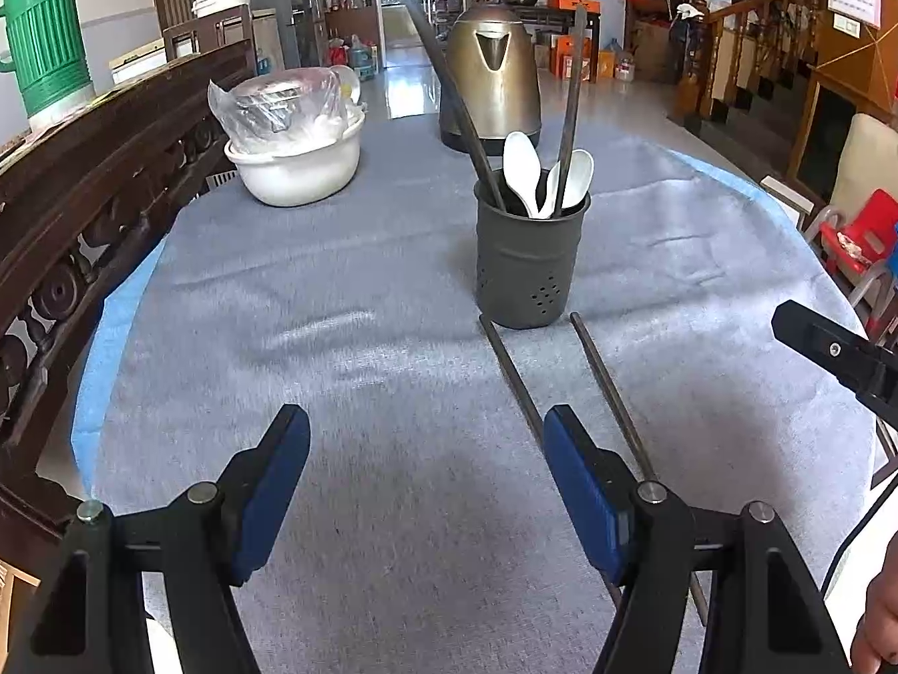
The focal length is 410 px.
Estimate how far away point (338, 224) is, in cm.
44.1
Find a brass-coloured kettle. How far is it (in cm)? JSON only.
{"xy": [489, 47], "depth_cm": 46.1}
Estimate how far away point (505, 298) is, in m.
0.30
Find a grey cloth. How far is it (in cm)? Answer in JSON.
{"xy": [429, 577], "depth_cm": 18.5}
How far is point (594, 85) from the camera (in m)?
3.31
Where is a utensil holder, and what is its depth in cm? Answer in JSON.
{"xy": [525, 260], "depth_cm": 26.7}
